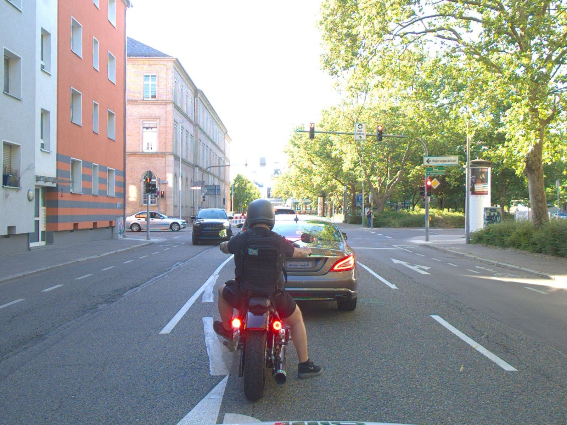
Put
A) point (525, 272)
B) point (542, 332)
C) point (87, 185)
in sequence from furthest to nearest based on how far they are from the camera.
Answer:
point (87, 185), point (525, 272), point (542, 332)

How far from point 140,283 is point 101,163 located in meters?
16.0

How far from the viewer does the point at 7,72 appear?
60.9 ft

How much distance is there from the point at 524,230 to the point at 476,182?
38.0 feet

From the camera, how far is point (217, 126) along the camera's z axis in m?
79.3

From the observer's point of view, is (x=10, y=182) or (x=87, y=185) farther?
(x=87, y=185)

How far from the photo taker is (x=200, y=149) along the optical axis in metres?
63.3

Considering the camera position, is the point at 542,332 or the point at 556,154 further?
the point at 556,154

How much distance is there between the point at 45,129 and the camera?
21325mm

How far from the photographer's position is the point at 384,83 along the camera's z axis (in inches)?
925

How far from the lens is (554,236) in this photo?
18.2 metres

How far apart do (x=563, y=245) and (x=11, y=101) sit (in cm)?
1782

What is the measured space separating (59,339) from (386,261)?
40.6 ft

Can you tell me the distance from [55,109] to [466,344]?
19.2m

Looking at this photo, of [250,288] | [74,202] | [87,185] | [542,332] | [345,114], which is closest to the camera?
[250,288]

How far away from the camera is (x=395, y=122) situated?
48.8 metres

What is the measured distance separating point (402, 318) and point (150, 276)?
752cm

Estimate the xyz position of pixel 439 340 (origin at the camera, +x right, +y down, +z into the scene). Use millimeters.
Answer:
(1891, 1480, 6915)

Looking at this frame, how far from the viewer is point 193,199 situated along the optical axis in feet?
197

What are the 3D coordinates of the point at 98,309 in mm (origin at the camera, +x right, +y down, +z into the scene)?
(-2967, 1481, 9216)

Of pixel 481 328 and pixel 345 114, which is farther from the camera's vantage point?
pixel 345 114

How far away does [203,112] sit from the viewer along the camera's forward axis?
2602 inches

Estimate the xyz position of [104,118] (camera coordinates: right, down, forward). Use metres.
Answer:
(-8.62, -4.32, 27.65)
